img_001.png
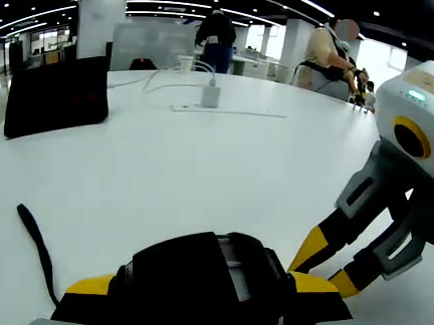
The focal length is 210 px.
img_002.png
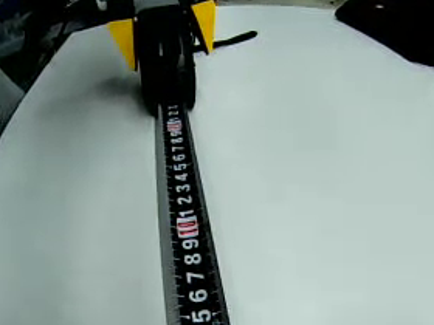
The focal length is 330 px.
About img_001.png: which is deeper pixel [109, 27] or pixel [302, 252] pixel [109, 27]
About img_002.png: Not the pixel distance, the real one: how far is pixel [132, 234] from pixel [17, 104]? approx. 29.8 cm
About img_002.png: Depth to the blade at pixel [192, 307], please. approx. 13.1 cm
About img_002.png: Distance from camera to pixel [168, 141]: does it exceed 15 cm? yes
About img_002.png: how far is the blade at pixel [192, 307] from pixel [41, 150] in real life approx. 20.7 cm
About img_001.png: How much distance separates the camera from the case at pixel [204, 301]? approx. 6.6 cm
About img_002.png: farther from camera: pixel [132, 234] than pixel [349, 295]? yes
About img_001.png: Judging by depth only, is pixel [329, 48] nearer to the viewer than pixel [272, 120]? no
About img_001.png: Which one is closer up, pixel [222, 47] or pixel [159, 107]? pixel [159, 107]
